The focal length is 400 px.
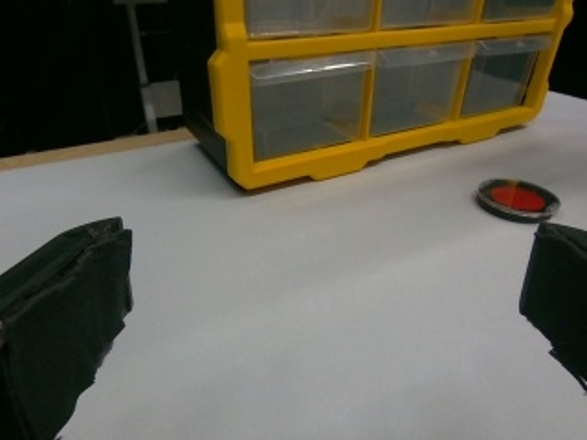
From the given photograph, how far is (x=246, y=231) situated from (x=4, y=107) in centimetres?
165.2

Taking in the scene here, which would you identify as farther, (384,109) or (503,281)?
(384,109)

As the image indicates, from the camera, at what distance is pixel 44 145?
1.593 metres

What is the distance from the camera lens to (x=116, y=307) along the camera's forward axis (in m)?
0.082

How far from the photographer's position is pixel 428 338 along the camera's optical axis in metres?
0.211

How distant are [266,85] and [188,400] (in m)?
0.220

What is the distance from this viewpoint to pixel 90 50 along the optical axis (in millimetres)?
1520

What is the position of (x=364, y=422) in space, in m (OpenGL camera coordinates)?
(0.031, -0.088, -0.172)

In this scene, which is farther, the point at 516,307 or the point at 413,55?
the point at 413,55

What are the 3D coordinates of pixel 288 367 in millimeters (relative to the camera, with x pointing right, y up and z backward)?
(-2, -73, -196)

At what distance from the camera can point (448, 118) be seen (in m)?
0.430

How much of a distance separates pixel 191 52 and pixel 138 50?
143.4 cm

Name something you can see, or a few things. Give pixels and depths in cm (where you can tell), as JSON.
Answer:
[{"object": "bare wooden strip", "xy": [72, 153]}, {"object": "organiser", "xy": [376, 138], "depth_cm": 38.8}, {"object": "disc", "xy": [518, 198], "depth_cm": 32.3}]

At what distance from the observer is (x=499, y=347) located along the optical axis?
0.206 meters

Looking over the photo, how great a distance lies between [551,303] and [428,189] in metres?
0.282

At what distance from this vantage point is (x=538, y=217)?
30.5 cm

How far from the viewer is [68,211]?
322 millimetres

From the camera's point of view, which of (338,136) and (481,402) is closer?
(481,402)
